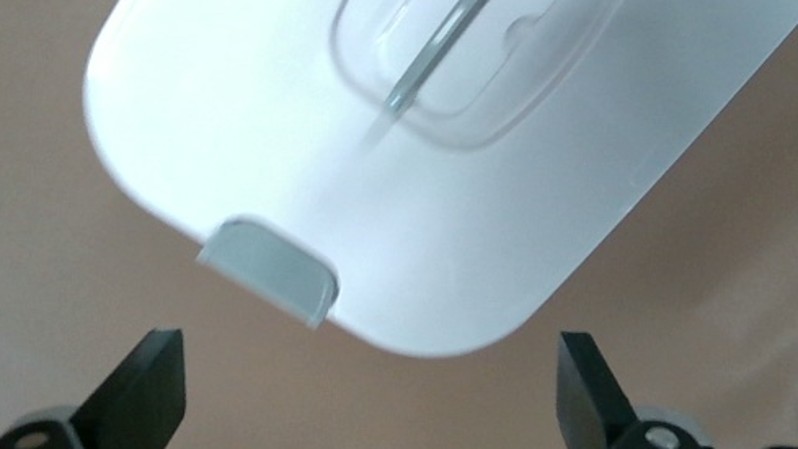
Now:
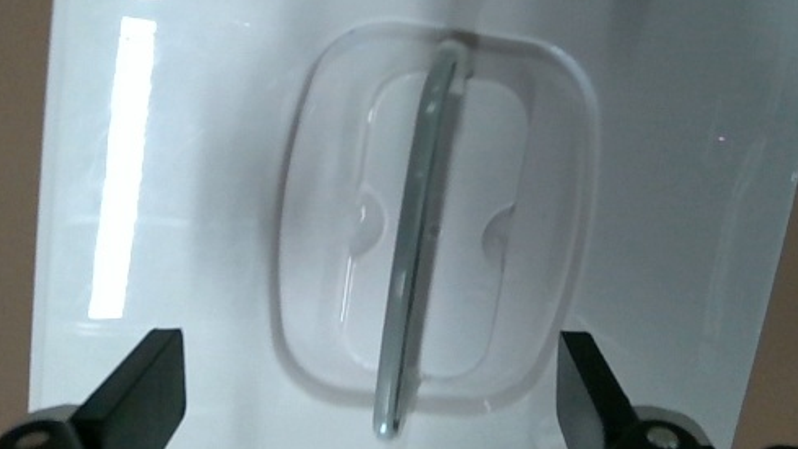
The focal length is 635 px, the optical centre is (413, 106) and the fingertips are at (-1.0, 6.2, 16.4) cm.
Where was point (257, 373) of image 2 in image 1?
[310, 34]
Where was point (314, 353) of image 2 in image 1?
[352, 46]
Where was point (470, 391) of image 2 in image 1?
[441, 129]
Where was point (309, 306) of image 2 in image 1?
[368, 9]
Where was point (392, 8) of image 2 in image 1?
out of view
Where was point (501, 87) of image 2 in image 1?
out of view
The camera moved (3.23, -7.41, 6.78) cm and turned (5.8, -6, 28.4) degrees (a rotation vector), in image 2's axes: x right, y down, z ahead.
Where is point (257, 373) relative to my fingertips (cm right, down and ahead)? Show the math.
In image 1: (310, 34)
Lens distortion: small
Corrected for the turn = (310, 34) rotated by (-5.8, 6, -28.4) degrees = (369, 137)
Parallax in y = 137 − 373 = -236 px
Pixels from centre = 137 − 106 = 31 px
Depth = (focal length × move down − pixels from centre × move ahead) ÷ parallax = (635 × (-7.41) − 31 × 6.78) ÷ (-236) = (-4705.35 − 210.18) ÷ (-236) = -4915.53 ÷ (-236) = 20.8 cm
Right of the camera = (x − centre x) × depth ÷ focal length = (257 − 413) × 20.8 ÷ 635 = -5.1 cm
Down from the camera = (y − centre y) × depth ÷ focal length = (373 − 106) × 20.8 ÷ 635 = 8.7 cm
Offset = (right, down, depth) − fingertips = (-5.1, 8.7, 20.8) − (-1.0, 6.2, 16.4) = (-4.1, 2.5, 4.4) cm
Between the fingers? no
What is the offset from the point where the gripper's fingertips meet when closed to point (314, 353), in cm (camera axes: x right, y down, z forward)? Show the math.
In image 1: (352, 46)
Lens distortion: small
Corrected for the turn = (352, 46) rotated by (-5.8, 6, -28.4) degrees = (411, 128)
Parallax in y = 128 − 353 = -225 px
Pixels from centre = 128 − 106 = 22 px
Depth = (focal length × move down − pixels from centre × move ahead) ÷ parallax = (635 × (-7.41) − 22 × 6.78) ÷ (-225) = (-4705.35 − 149.16) ÷ (-225) = -4854.51 ÷ (-225) = 21.6 cm
Right of the camera = (x − centre x) × depth ÷ focal length = (314 − 413) × 21.6 ÷ 635 = -3.4 cm
Down from the camera = (y − centre y) × depth ÷ focal length = (353 − 106) × 21.6 ÷ 635 = 8.4 cm
Offset = (right, down, depth) − fingertips = (-3.4, 8.4, 21.6) − (-1.0, 6.2, 16.4) = (-2.4, 2.2, 5.2) cm
Between the fingers? no
